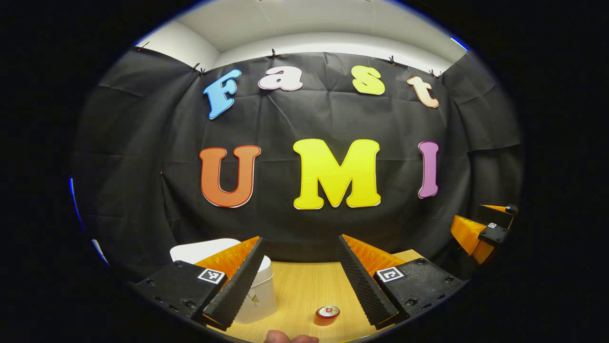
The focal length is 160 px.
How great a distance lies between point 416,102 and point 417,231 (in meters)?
0.738

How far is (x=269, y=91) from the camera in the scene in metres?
0.608

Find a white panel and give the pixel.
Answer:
[200,248]

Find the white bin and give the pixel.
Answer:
(260, 297)

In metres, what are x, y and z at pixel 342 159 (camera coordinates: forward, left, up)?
(0.558, -0.149, 0.066)

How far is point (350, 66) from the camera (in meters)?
0.600

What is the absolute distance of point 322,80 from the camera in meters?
0.599

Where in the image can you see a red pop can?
(327, 314)

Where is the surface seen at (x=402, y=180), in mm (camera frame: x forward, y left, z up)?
(524, -404, -24)

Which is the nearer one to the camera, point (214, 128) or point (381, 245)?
point (381, 245)

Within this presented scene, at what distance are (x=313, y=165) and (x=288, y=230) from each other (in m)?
0.303

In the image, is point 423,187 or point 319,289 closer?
point 319,289

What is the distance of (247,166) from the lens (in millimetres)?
581

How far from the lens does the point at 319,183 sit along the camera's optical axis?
556 millimetres

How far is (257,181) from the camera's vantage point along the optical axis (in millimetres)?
575

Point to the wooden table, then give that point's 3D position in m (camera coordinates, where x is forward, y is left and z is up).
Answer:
[304, 286], at (0.426, -0.005, -0.474)

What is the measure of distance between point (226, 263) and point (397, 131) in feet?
2.371

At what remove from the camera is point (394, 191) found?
0.525 m

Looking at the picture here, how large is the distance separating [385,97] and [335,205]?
0.629 m

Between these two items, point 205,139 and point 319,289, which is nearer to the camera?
point 319,289

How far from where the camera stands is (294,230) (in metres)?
0.553
